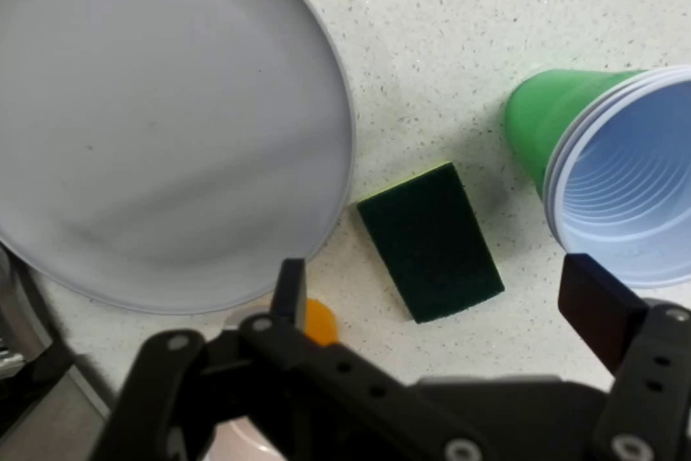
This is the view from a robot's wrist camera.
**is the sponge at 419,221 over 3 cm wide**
yes

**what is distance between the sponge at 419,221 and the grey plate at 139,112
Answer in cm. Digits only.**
19.6

